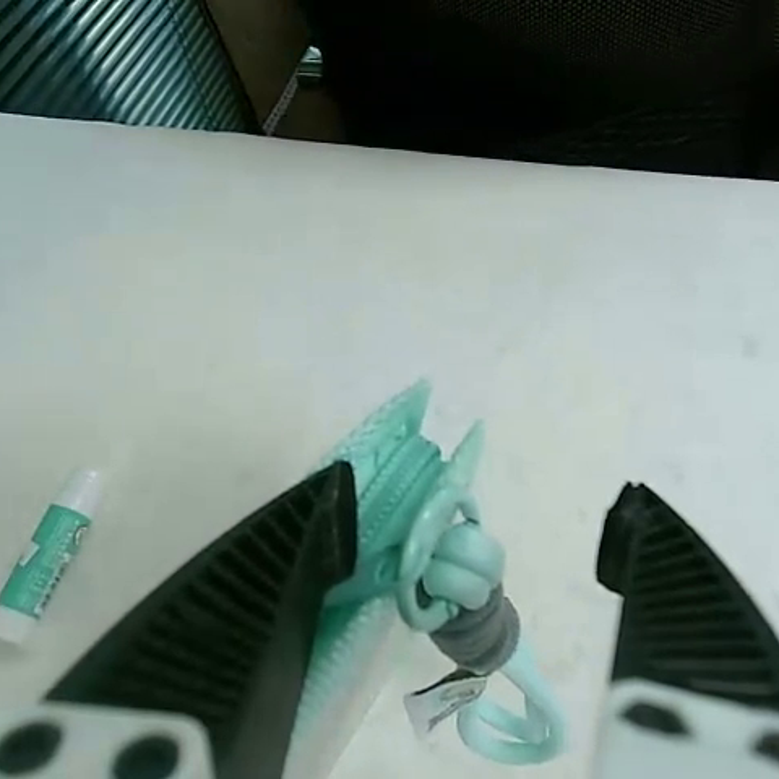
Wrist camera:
the small white-and-green glue stick width = 1.8cm
range the small white-and-green glue stick at (x=43, y=552) to the white table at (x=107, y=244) = 14.9cm
foreground pick, the white table vs the small white-and-green glue stick = The small white-and-green glue stick
